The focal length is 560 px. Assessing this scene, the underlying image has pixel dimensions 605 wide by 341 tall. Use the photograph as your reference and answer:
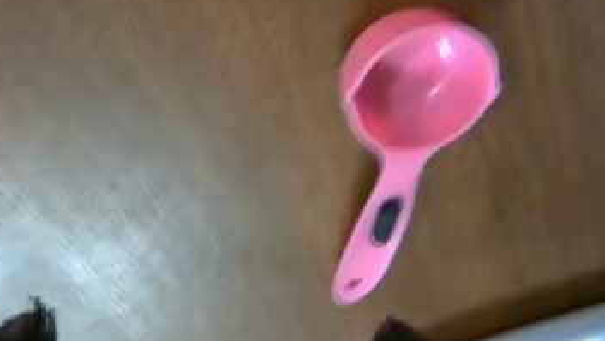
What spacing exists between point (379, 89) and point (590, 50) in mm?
78

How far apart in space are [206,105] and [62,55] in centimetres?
5.0

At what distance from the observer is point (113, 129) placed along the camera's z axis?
0.186 metres

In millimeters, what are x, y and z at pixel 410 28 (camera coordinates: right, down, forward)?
(31, -42, 167)

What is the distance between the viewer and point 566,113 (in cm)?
22.6

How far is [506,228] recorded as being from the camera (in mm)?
257

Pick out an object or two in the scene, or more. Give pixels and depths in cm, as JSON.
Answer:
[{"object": "scoop", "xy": [412, 96], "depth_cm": 19.9}]

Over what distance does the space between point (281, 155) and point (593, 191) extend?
138 mm

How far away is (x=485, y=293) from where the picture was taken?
281 millimetres

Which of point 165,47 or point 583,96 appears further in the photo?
point 583,96

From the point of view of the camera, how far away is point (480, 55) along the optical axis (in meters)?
0.174

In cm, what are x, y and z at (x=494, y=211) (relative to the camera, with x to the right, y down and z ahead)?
(7.9, 1.7, 24.9)

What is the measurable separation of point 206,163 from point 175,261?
50 mm

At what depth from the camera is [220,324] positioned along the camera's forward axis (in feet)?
0.841

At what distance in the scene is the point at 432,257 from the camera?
0.848 feet

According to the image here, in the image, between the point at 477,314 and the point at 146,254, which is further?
the point at 477,314

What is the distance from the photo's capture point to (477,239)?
10.11 inches

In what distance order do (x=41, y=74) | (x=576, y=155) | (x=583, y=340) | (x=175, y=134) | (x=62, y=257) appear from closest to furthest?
1. (x=41, y=74)
2. (x=175, y=134)
3. (x=62, y=257)
4. (x=576, y=155)
5. (x=583, y=340)
